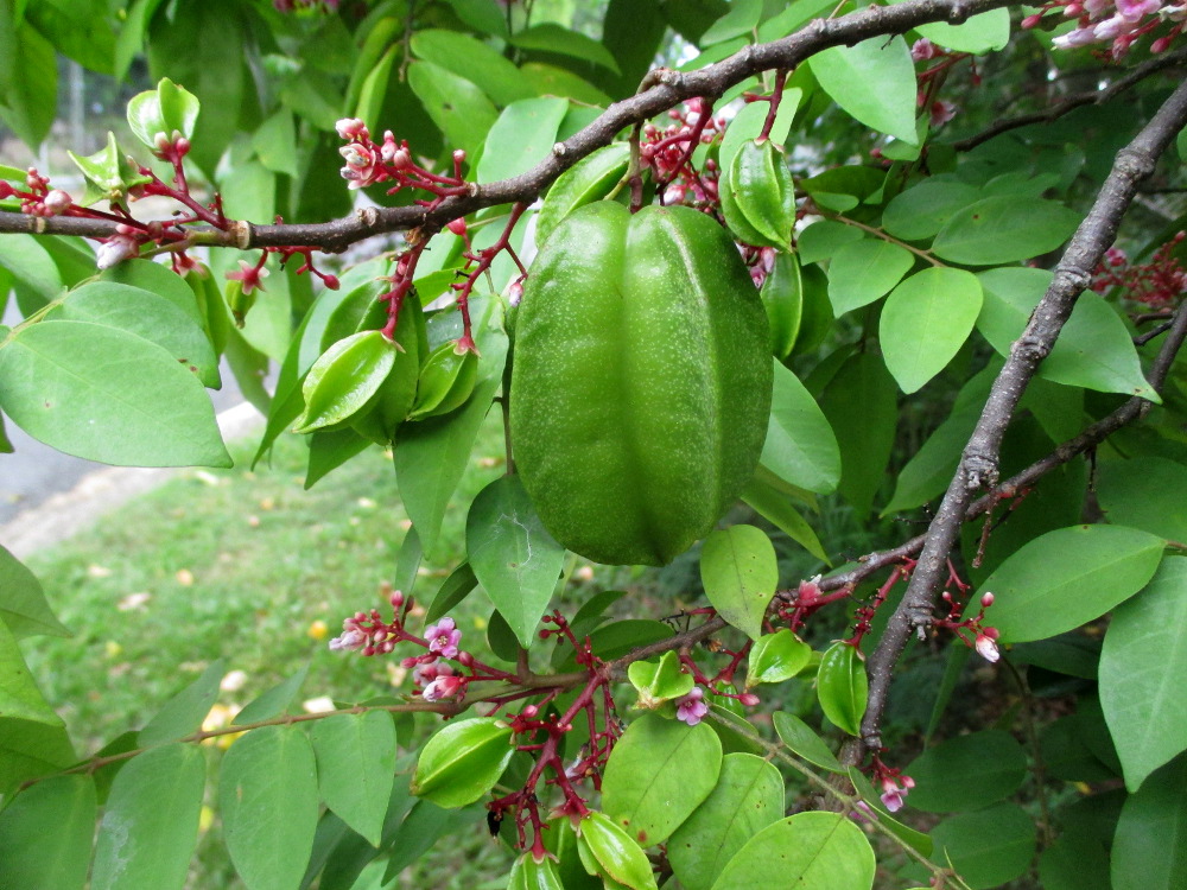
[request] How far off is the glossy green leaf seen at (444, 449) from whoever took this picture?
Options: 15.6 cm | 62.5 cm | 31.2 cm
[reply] 31.2 cm
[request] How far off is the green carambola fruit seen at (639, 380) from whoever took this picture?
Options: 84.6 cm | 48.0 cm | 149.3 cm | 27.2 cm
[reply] 27.2 cm
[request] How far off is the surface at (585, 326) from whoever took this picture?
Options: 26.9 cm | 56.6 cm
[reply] 26.9 cm
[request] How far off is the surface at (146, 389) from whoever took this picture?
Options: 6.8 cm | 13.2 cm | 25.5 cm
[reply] 25.5 cm
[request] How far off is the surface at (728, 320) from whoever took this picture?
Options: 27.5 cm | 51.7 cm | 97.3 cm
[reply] 27.5 cm
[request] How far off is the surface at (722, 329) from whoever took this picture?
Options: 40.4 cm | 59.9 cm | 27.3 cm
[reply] 27.3 cm
